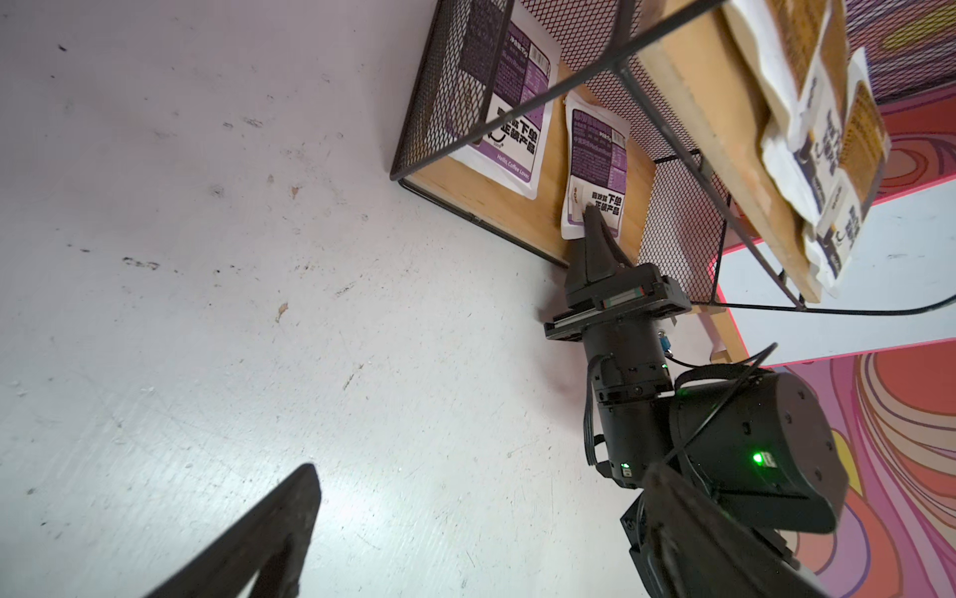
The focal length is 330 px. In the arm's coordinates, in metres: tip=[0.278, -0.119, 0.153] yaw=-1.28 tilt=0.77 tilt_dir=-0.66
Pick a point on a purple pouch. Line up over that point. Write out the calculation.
Purple pouch: at (594, 150)
Going straight down, the gripper lands at: (339, 373)
Offset right in the picture ≈ 0.220 m
Offset up in the picture ≈ 0.163 m
Picture right, in the arm's axes = (cos(yaw), sin(yaw)) = (cos(-1.28), sin(-1.28)) = (0.287, -0.958)
Picture up, in the arm's axes = (-sin(yaw), cos(yaw)) = (0.958, 0.287)
Move = offset right · picture right + offset up · picture up = 0.220 · (0.287, -0.958) + 0.163 · (0.958, 0.287) = (0.219, -0.164) m
New position = tip + move = (0.278, -0.119) + (0.219, -0.164) = (0.497, -0.283) m
Length of the move = √(0.219² + (-0.164)²) = 0.274 m
Already lined up (within 0.02 m)? 0.274 ≥ 0.02, so no
